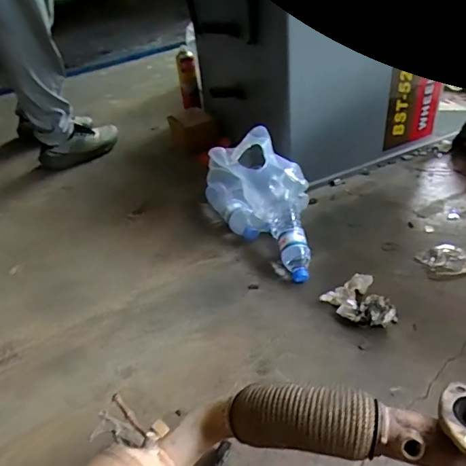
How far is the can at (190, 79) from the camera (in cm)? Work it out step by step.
Opposite edges: (183, 48), (192, 107)
Physical size ~ 21.7 cm
Size in pixels = sqrt((192 - 183)**2 + (107 - 48)**2) = 60 px
Focal length ~ 460 px
Distance from the camera = focal length * physical size / size in pixels = 460 * 21.7 / 60 = 166.4 cm
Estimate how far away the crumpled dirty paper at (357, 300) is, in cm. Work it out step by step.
Opposite edges: (350, 278), (385, 327)
Physical size ~ 11.8 cm
Size in pixels = sqrt((385 - 350)**2 + (327 - 278)**2) = 60 px
Distance from the camera = focal length * physical size / size in pixels = 460 * 11.8 / 60 = 90.5 cm
